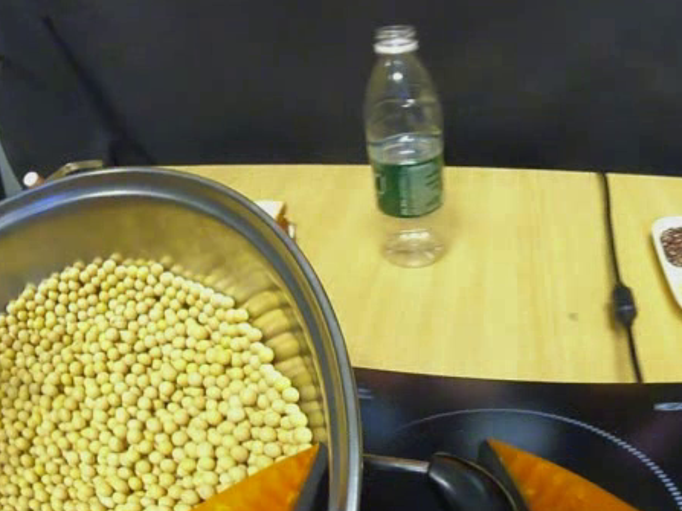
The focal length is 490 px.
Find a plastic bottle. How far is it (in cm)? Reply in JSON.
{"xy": [405, 106], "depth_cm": 35.6}
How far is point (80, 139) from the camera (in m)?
0.737
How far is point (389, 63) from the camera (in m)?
0.344
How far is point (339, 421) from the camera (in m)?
0.116
